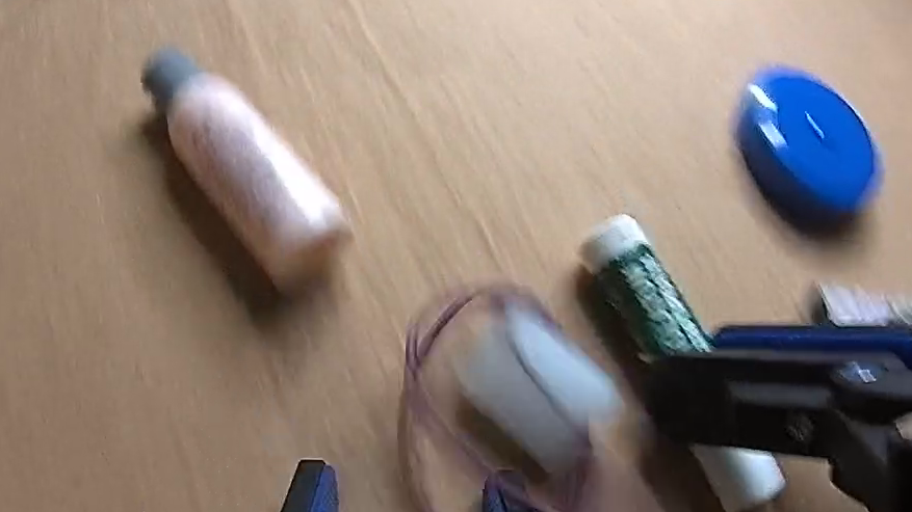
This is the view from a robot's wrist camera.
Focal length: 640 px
The pink bottle measures 2.0 cm across.
The camera sees the blue round lid at a depth of 14.3 cm.
Between the tube and the brown mat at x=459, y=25, the lens is nearest to the tube.
